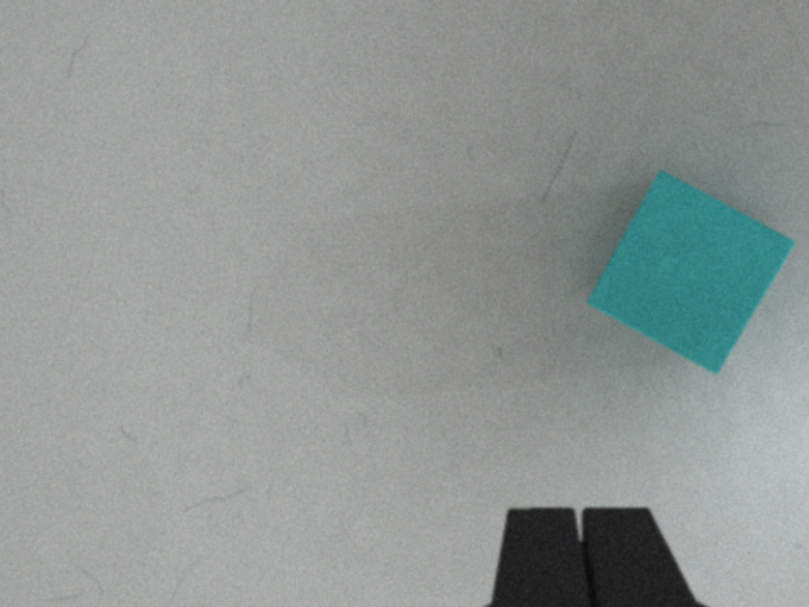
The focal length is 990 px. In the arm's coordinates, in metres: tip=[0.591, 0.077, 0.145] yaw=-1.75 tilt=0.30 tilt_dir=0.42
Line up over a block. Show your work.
Block: pixel (689, 271)
Spot straight below the gripper: (625, 398)
Gap right in the image ≈ 0.015 m
Gap up in the image ≈ 0.032 m
Image right, in the arm's axes = (cos(yaw), sin(yaw)) = (cos(-1.75), sin(-1.75)) = (-0.178, -0.984)
Image up, in the arm's axes = (-sin(yaw), cos(yaw)) = (0.984, -0.178)
Move = gap right × image right + gap up × image up = 0.015 × (-0.178, -0.984) + 0.032 × (0.984, -0.178) = (0.029, -0.020) m
Goal = tip + move = (0.591, 0.077) + (0.029, -0.020) = (0.620, 0.057) m
Distance to move = √(0.029² + (-0.020)²) = 0.035 m
Lined up to begin with (within 0.02 m)? 0.035 ≥ 0.02, so no
